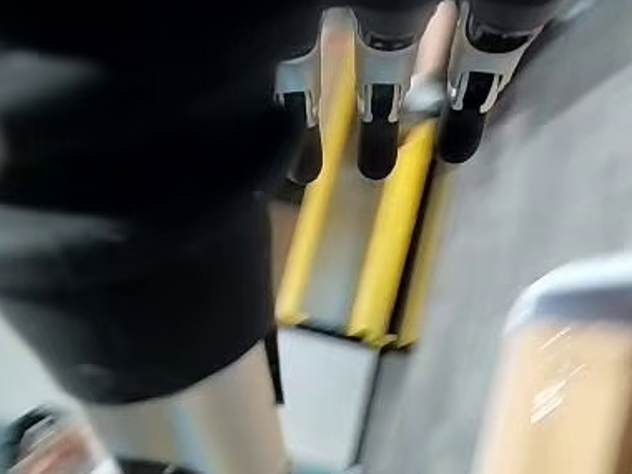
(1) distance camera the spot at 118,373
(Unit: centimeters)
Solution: Approximately 8.1 centimeters.
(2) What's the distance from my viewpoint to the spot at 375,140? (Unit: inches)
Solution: Approximately 5.5 inches.
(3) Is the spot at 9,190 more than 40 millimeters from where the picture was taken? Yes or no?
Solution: Yes.
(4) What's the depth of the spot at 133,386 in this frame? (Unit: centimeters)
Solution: Approximately 8.3 centimeters.
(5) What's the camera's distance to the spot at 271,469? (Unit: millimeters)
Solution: Approximately 107 millimeters.
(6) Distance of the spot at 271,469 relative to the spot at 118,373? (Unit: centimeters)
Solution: Approximately 4.4 centimeters.
